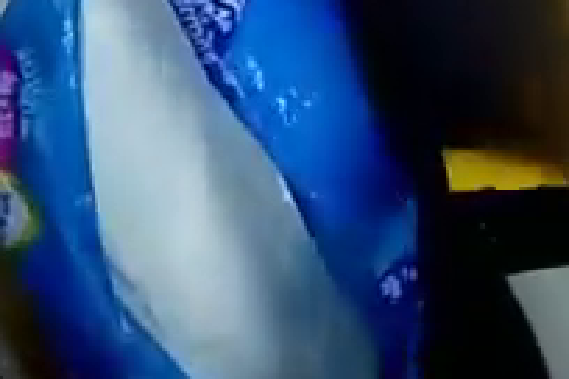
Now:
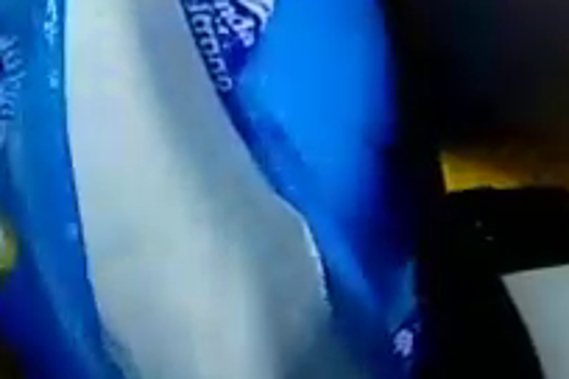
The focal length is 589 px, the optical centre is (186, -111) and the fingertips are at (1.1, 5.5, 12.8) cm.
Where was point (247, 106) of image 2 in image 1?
[223, 78]
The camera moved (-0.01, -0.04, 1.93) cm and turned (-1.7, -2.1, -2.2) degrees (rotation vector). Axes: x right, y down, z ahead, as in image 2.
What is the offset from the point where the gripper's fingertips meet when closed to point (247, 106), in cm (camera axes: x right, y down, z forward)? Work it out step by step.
In image 1: (223, 78)
Lens distortion: too large to triangulate
Depth by eye ≈ 7.1 cm
Right of the camera ≈ 0.8 cm
Down from the camera ≈ 2.8 cm
From the fingertips = (right, down, depth) − fingertips = (0.8, 2.8, 7.1) − (1.1, 5.5, 12.8) = (-0.3, -2.7, -5.7) cm
Between the fingers? no
